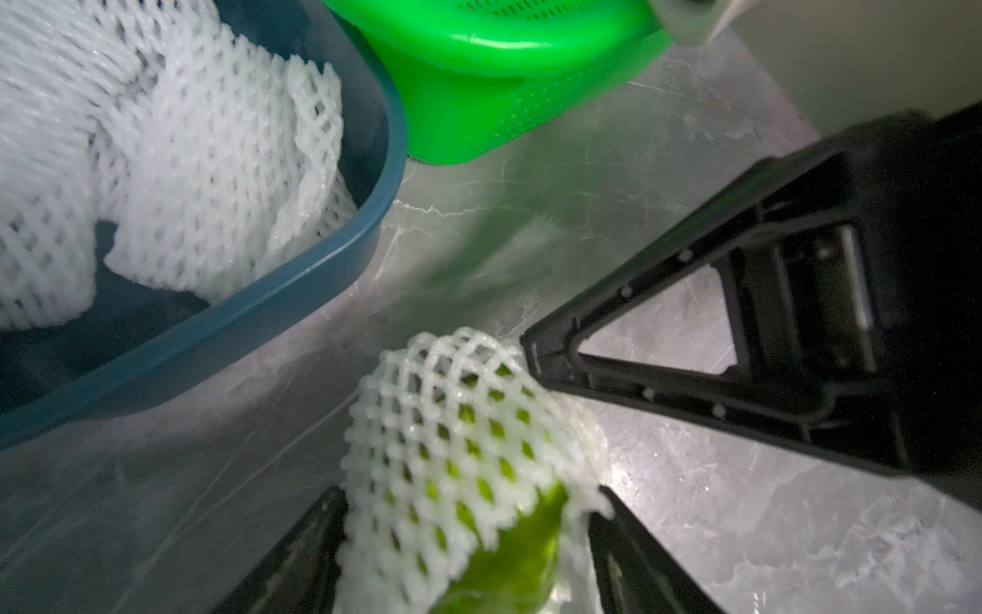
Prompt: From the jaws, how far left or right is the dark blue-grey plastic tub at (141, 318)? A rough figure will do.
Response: Around 0.13 m left.

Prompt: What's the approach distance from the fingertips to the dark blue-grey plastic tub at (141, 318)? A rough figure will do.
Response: Around 0.06 m forward.

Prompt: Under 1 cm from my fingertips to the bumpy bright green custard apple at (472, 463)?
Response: no

